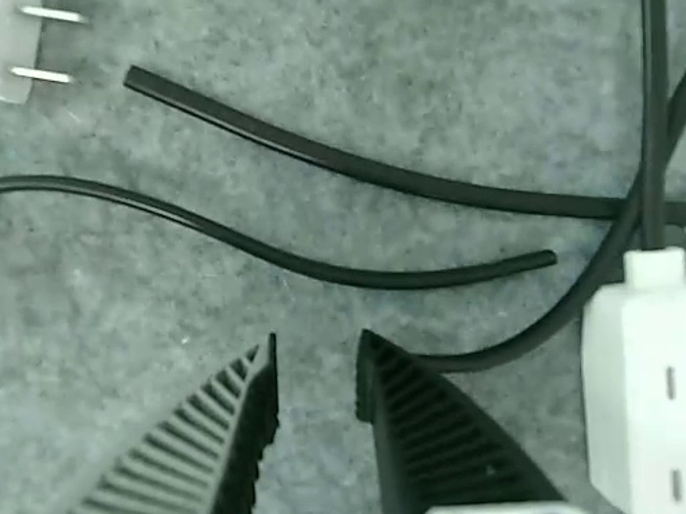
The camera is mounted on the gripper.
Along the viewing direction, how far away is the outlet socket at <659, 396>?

12.6 centimeters.

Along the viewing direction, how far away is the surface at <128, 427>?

14.1 centimeters.

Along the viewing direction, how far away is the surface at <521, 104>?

14.4 centimeters.

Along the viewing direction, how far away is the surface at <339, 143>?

14.2 centimeters.

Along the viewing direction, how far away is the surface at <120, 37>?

13.9 centimeters.

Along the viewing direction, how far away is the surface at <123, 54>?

13.9 centimeters.

